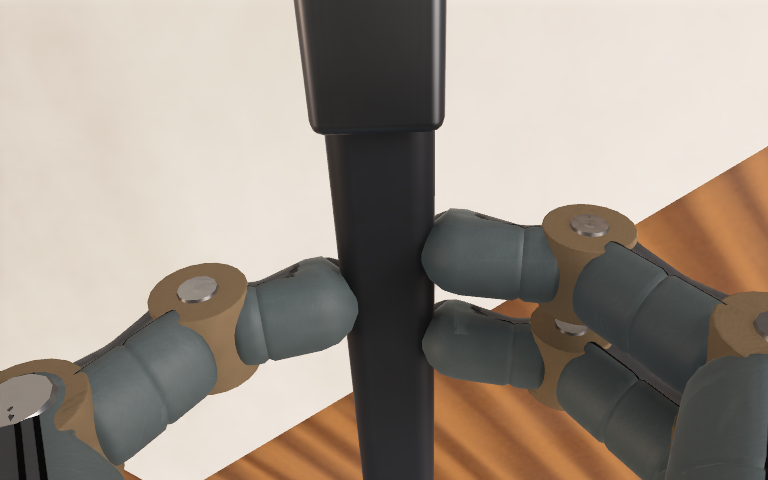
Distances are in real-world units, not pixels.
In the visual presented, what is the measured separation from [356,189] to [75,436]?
4.8 cm

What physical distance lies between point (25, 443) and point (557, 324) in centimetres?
7.7

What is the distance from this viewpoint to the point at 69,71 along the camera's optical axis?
0.20 meters

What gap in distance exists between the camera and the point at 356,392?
11.8 centimetres

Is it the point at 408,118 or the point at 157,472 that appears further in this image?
the point at 157,472

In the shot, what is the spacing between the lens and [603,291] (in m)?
0.08

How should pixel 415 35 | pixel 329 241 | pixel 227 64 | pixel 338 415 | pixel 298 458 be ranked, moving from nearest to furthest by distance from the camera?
1. pixel 415 35
2. pixel 227 64
3. pixel 329 241
4. pixel 338 415
5. pixel 298 458

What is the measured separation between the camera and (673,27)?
0.18m

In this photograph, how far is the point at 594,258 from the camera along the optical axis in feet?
0.28

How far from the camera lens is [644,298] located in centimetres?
7.9

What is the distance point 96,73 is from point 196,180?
1.82 inches

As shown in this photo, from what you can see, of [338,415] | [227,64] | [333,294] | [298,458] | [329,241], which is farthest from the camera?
[298,458]

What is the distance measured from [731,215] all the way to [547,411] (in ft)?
0.40

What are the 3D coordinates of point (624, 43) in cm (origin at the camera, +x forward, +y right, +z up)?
(18.3, 7.2, 5.9)

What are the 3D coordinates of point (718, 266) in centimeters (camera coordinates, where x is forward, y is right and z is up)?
(23.3, 12.7, -1.0)

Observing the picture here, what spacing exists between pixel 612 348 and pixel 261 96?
141mm

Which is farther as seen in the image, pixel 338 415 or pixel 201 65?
pixel 338 415

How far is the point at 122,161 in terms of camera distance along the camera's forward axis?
21.5 centimetres

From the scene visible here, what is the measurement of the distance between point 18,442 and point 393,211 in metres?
0.06

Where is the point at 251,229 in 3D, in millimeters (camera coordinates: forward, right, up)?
(230, -50, 4)

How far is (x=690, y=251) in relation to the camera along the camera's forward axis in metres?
0.23

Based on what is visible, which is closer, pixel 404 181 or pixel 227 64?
pixel 404 181

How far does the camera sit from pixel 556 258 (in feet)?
0.29
